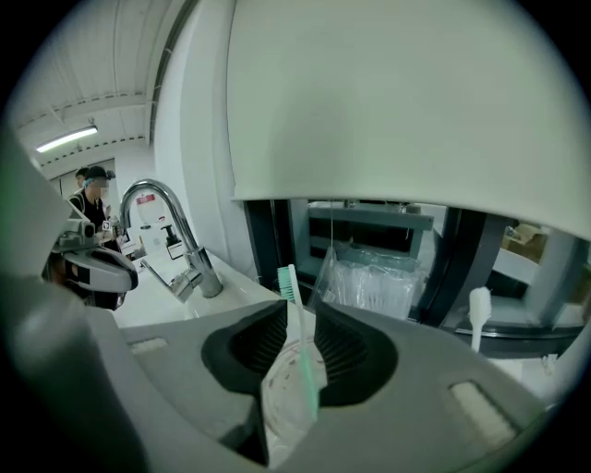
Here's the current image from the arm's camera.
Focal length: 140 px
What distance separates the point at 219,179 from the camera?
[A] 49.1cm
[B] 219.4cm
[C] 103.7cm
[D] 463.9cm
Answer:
[A] 49.1cm
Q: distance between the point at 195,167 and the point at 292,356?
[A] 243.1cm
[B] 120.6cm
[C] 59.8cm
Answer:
[C] 59.8cm
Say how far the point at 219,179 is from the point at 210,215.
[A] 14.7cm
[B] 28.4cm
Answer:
[A] 14.7cm
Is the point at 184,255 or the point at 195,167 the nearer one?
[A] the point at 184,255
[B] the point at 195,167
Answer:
[A] the point at 184,255
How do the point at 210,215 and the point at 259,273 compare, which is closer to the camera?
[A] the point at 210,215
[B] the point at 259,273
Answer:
[A] the point at 210,215
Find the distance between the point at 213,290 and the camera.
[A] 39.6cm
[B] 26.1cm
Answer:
[B] 26.1cm
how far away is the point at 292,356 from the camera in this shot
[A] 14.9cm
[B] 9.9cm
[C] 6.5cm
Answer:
[A] 14.9cm
